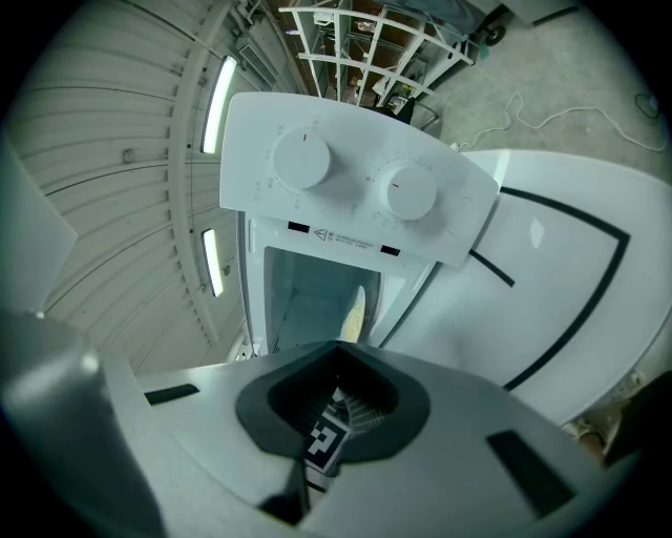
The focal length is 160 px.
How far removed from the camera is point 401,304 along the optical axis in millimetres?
201

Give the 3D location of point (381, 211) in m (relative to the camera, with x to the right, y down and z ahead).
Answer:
(0.035, -0.043, 0.113)

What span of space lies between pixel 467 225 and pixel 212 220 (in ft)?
9.607

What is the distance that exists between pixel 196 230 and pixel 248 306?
2.495 metres

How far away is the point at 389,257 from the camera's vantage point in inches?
6.62

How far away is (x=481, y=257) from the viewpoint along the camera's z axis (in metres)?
0.124

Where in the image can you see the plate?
[357, 310]

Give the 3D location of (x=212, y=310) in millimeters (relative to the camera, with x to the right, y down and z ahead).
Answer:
(-2260, 774, 2452)

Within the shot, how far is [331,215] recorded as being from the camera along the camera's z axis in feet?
0.381

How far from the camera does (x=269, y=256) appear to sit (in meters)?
0.182

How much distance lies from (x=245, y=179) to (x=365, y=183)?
0.292 ft

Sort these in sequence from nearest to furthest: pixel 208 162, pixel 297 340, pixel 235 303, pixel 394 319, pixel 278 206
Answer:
pixel 278 206
pixel 394 319
pixel 297 340
pixel 208 162
pixel 235 303

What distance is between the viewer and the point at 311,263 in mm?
453

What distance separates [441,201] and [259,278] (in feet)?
0.679

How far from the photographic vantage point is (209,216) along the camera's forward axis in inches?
78.48

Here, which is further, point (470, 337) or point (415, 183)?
point (470, 337)

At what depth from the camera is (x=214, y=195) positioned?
6.419 ft
